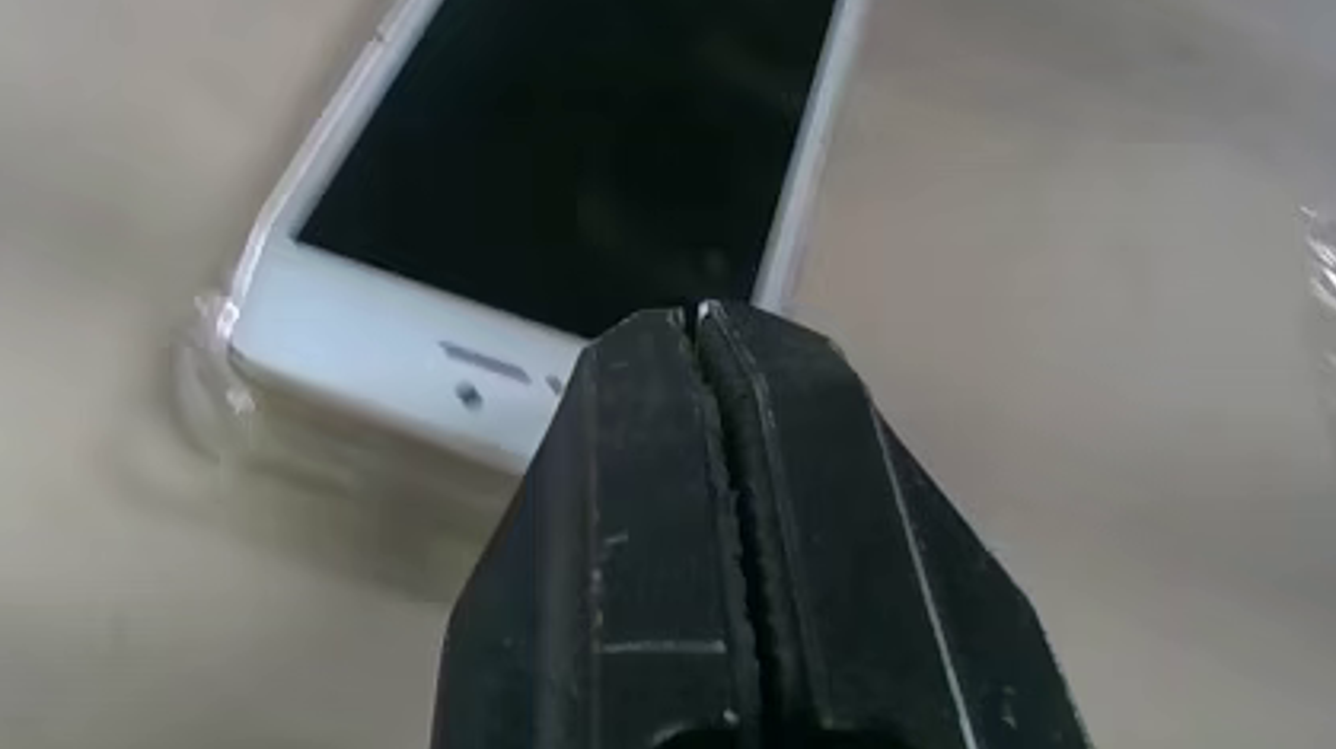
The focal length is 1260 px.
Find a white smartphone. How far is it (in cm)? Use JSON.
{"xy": [432, 231], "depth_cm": 13.6}
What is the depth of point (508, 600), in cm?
6.5
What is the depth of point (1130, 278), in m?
0.172
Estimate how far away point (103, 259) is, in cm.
13.3
